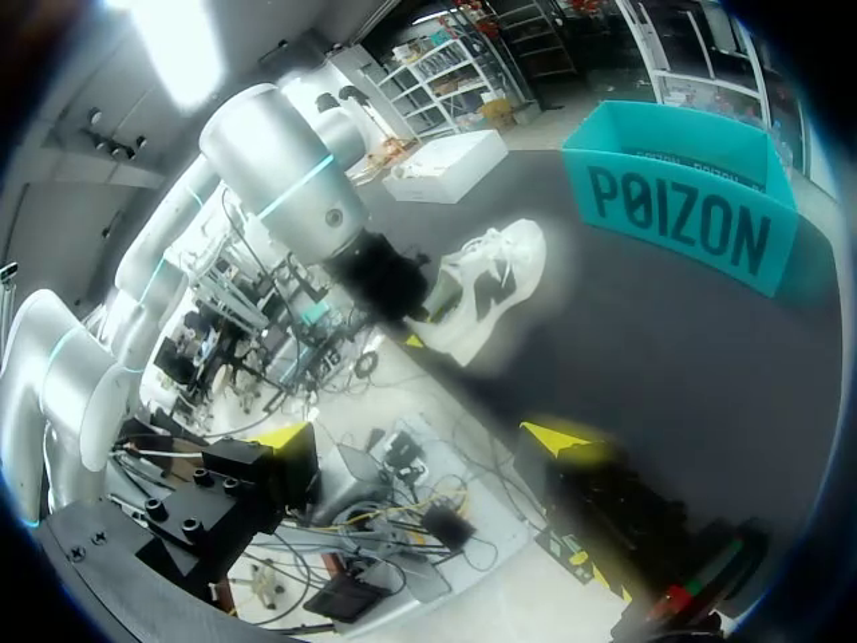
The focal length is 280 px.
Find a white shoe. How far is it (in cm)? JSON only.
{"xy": [486, 277], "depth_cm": 39.4}
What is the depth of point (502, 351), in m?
0.412
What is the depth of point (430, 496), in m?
0.952
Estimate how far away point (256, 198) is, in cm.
20.1
